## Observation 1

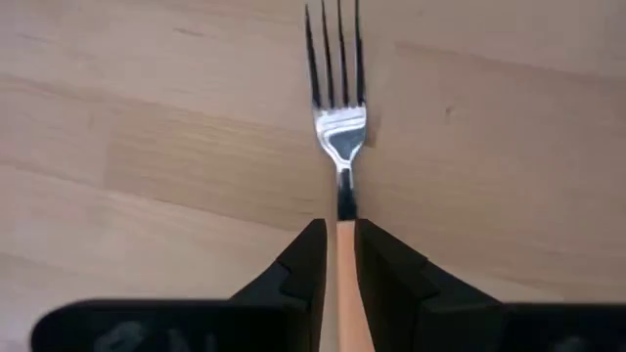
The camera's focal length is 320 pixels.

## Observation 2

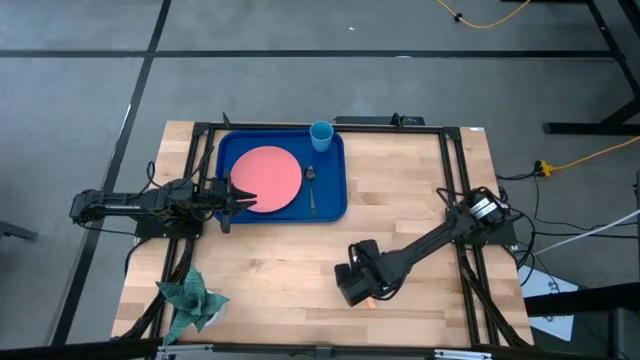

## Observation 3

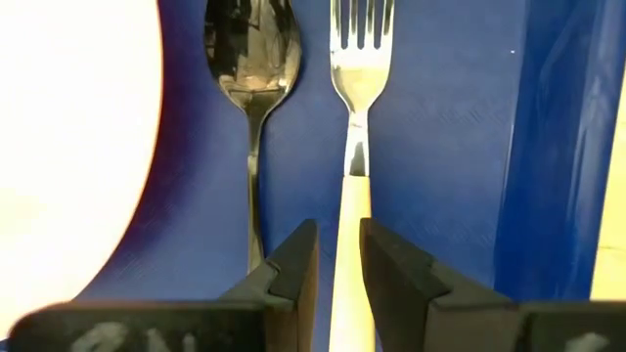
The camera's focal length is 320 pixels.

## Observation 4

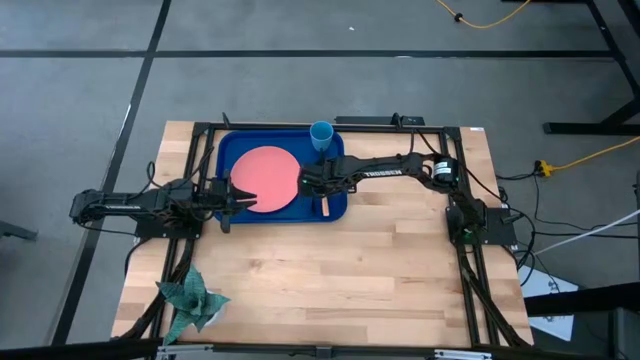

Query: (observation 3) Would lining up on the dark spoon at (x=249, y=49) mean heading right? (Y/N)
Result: N
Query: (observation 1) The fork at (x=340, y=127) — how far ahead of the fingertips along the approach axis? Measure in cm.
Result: 4.2
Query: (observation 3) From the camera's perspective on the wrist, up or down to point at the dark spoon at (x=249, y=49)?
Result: up
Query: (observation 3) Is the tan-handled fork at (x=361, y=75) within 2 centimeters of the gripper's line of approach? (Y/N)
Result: N
